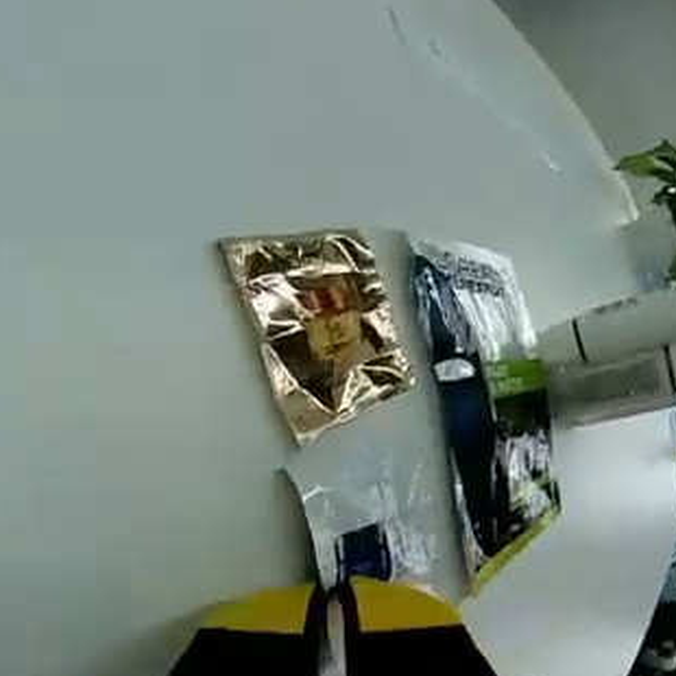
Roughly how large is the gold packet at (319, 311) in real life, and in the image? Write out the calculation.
True span: about 6.1 cm
Edge pixels: (293, 237), (355, 414)
Apparent span = sqrt((355 - 293)^2 + (414 - 237)^2) = 188 px
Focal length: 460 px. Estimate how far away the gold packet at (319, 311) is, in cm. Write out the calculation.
Depth = focal length * true span / apparent span = 460 * 6.1 / 188 = 14.9 cm
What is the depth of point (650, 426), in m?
0.539
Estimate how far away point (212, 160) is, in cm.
13.1
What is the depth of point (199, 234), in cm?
12.3
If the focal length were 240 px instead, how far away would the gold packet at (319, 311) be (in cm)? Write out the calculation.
Depth = focal length * true span / apparent span = 240 * 6.1 / 188 = 7.8 cm
